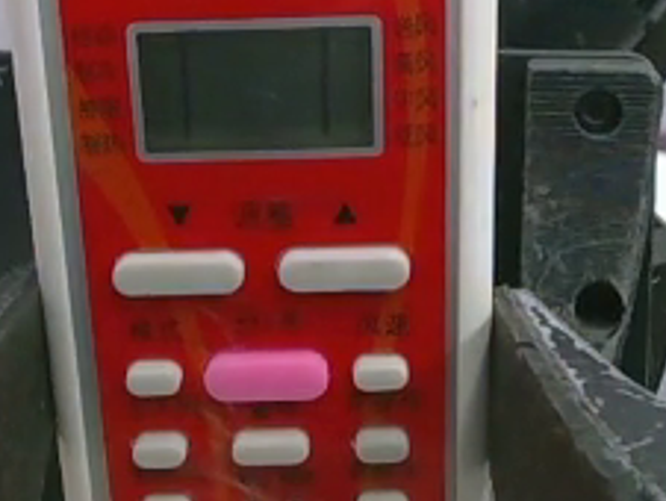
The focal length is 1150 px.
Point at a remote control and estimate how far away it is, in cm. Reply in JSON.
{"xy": [260, 296], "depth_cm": 13.0}
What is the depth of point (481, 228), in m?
0.131
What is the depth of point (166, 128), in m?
0.125
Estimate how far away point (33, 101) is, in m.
0.125
